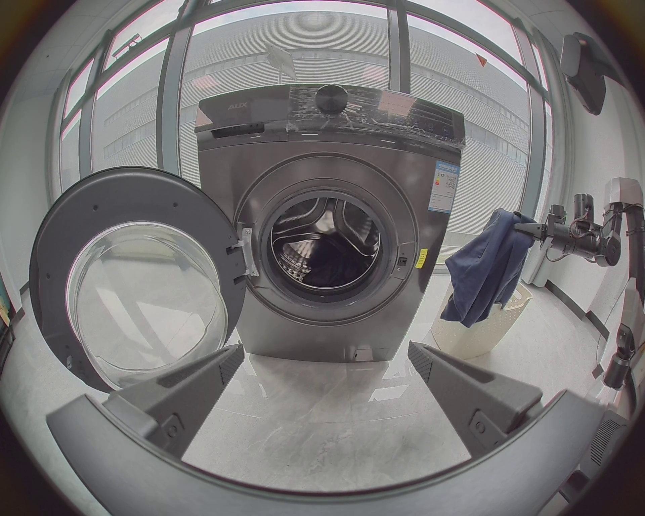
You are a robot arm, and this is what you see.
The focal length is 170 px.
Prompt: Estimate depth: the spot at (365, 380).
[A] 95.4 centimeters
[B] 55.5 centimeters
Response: [B]

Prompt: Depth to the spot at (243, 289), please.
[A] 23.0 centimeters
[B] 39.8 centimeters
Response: [B]

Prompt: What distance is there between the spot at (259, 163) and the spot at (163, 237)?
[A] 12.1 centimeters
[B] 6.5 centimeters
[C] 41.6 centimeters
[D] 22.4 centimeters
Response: [D]

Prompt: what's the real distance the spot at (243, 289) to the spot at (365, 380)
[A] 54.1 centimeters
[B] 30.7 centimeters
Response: [A]

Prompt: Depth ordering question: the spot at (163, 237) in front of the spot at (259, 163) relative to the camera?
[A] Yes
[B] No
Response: [A]

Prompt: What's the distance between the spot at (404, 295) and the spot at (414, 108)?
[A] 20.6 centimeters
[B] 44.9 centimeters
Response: [B]

